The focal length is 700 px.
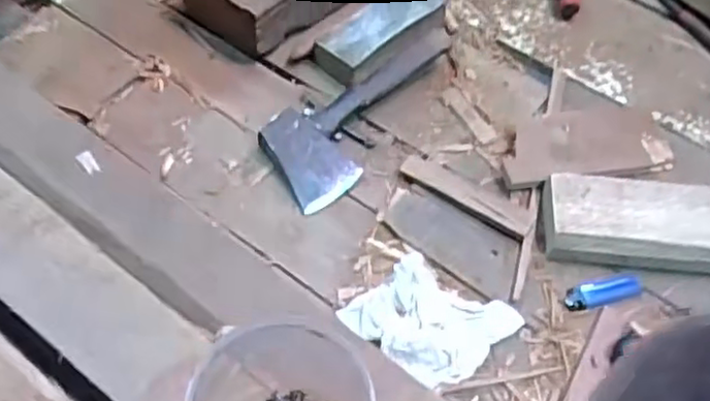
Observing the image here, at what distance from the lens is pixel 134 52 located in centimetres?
84.0

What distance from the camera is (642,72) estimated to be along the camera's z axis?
2.914 feet

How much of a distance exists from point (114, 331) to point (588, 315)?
439mm

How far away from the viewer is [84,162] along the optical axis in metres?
0.60

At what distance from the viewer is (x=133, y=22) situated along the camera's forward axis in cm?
86.8

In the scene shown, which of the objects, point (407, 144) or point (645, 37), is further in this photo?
point (645, 37)

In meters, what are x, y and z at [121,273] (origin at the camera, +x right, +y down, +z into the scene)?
(-0.180, 0.056, 0.542)

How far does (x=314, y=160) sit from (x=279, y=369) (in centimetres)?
28.1

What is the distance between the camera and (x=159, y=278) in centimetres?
54.4

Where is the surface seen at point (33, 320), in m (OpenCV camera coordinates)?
(-0.239, 0.089, 0.523)

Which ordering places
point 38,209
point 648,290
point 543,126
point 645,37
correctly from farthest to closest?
point 645,37
point 543,126
point 648,290
point 38,209

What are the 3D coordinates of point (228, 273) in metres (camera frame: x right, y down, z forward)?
(-0.101, 0.058, 0.561)

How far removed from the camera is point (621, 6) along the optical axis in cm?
93.6

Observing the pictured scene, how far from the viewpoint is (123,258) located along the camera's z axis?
1.801 feet

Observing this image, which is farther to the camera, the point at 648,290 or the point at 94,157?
the point at 648,290

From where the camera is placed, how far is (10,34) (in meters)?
0.84

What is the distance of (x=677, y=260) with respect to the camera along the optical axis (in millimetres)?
712

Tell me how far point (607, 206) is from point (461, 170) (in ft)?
0.52

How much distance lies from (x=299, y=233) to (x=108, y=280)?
231mm

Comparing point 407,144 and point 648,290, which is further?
point 407,144

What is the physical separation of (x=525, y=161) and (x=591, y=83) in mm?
183

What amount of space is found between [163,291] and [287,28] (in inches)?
16.47

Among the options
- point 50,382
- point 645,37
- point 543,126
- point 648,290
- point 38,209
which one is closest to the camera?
point 50,382
